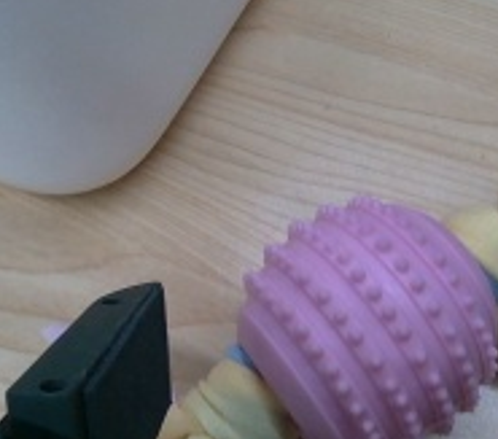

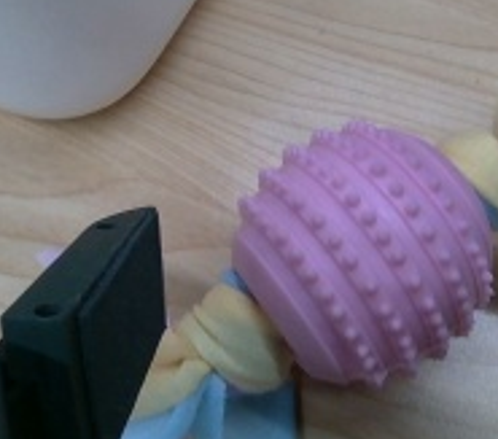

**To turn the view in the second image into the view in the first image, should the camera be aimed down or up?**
up

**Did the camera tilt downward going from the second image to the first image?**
no

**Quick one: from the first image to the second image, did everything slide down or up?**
up

